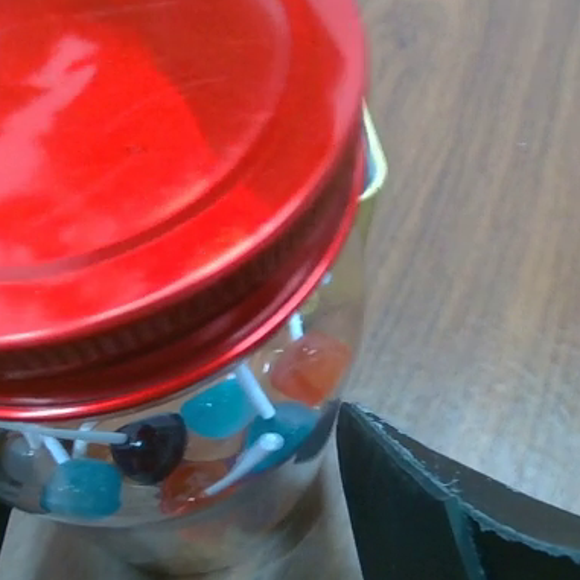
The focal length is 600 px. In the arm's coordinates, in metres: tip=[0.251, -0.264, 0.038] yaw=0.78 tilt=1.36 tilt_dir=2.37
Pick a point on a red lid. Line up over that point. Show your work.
Red lid: at (50, 178)
Where the gripper would land: (182, 417)
Offset right in the image ≈ 0.002 m
Offset up in the image ≈ -0.011 m, after correcting for the viewing angle (in raw pixels, the point is above the landing spot)
Image right, in the arm's axes = (cos(yaw), sin(yaw)) = (cos(0.78), sin(0.78)) = (0.711, 0.703)
Image up, in the arm's axes = (-sin(yaw), cos(yaw)) = (-0.703, 0.711)
Move = offset right · image right + offset up · image up = 0.002 · (0.711, 0.703) + (-0.011) · (-0.703, 0.711) = (0.009, -0.006) m
Target = tip + move = (0.251, -0.264) + (0.009, -0.006) = (0.260, -0.270) m
Length of the move = √(0.009² + (-0.006)²) = 0.011 m
Lined up before moving (within 0.02 m)? 0.011 < 0.02, so yes
